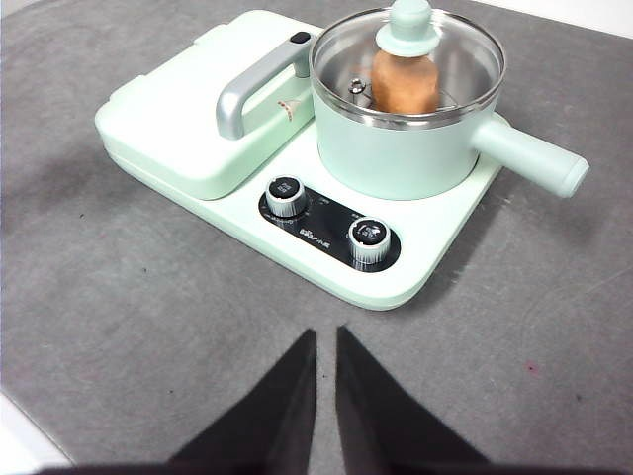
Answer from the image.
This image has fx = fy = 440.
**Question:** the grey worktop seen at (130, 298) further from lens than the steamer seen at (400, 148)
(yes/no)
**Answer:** yes

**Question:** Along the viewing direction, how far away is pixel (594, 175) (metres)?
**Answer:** about 0.464 metres

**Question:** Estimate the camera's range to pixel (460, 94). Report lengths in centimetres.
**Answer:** about 39.7 centimetres

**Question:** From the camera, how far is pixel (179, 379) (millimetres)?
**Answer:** about 356 millimetres

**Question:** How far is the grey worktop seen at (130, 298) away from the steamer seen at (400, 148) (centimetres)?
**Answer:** about 27.1 centimetres

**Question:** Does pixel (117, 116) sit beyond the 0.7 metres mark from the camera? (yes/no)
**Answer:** no

